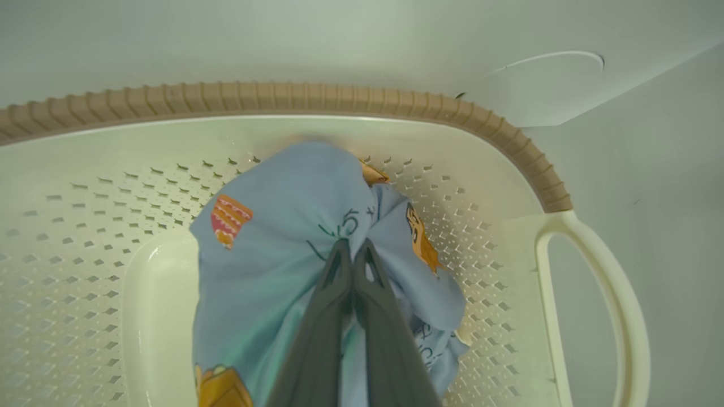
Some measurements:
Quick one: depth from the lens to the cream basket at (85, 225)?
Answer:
6 inches
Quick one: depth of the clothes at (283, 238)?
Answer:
4 inches
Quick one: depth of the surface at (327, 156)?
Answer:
5 inches
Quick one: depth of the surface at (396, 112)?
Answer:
5 inches
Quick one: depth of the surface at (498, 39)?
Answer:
6 inches
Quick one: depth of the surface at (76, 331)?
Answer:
7 inches
